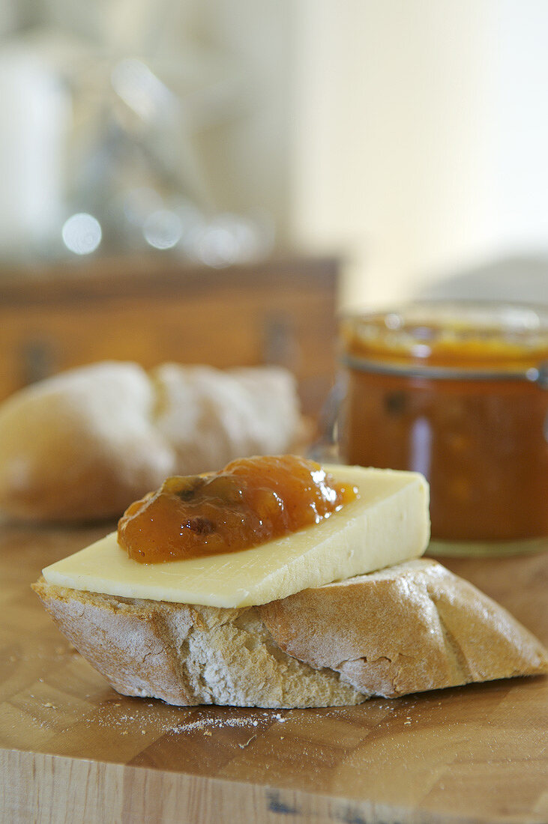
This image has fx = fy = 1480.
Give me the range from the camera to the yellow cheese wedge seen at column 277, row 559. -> That's 32.3 centimeters.
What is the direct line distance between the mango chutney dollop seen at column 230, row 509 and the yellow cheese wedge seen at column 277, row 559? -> Roughly 1.6 centimeters in a straight line.
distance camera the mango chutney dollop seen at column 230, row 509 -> I'd say 32.9 centimeters.
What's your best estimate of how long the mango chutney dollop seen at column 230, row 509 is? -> Looks like 5.4 centimeters.
